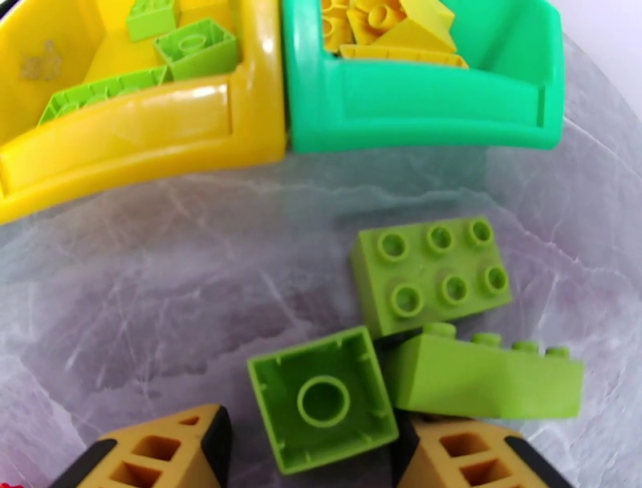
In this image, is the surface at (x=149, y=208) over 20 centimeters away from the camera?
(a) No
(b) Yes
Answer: (a)
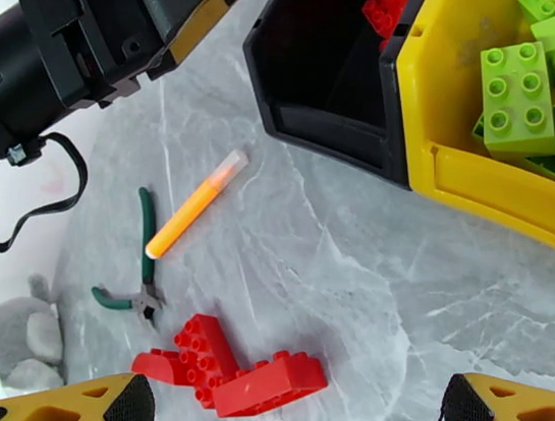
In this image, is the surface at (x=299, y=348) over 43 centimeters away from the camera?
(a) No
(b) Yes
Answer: (a)
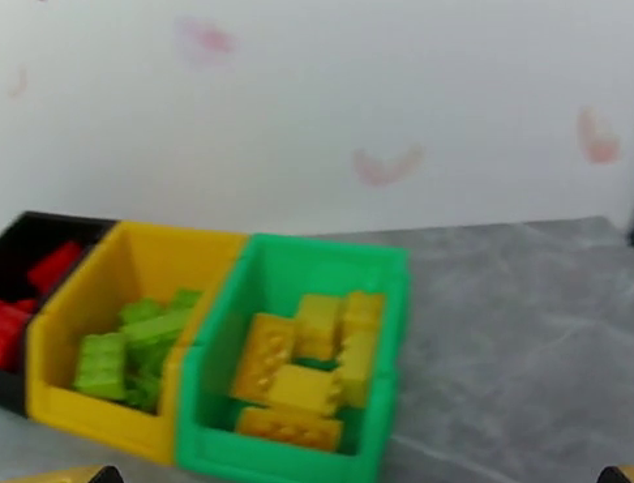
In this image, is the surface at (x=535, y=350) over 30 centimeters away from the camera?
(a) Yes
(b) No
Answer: (a)
